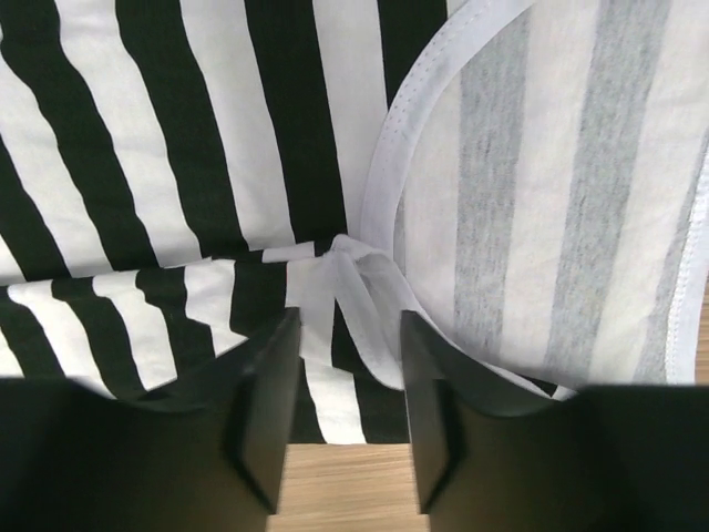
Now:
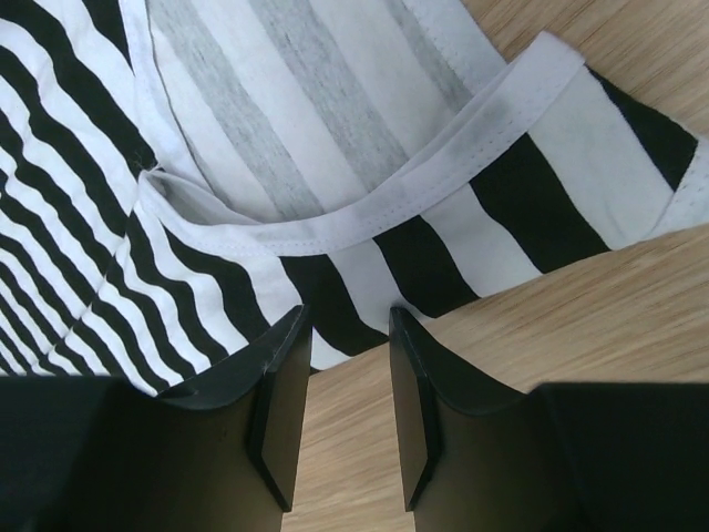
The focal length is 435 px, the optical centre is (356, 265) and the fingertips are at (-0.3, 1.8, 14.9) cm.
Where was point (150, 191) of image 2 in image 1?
[346, 263]
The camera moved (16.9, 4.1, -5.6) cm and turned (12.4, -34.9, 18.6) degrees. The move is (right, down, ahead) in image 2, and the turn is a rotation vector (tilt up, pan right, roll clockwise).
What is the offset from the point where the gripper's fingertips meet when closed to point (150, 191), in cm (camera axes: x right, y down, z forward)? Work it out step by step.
In image 1: (346, 263)
Lens distortion: small
Without the rotation = (346, 263) rotated by (-12.4, 34.9, -18.6) degrees = (662, 322)
Shift in x = 662 - 150 = 512 px
Pixels from centre = 662 - 356 = 306 px
Depth = (focal length × move right - pixels from centre × move ahead) / shift = (435 × 16.9 - 306 × (-5.6)) / 512 = (7351.5 - (-1713.6)) / 512 = 9065.1 / 512 = 17.7 cm
Right of the camera = (x - centre x) × depth / focal length = (150 - 356) × 17.7 / 435 = -8.4 cm
Down from the camera = (y - centre y) × depth / focal length = (191 - 265) × 17.7 / 435 = -3.0 cm
From the fingertips = (right, down, depth) - fingertips = (-8.4, -3.0, 17.7) - (-0.3, 1.8, 14.9) = (-8.1, -4.8, 2.8) cm
Between the fingers? no
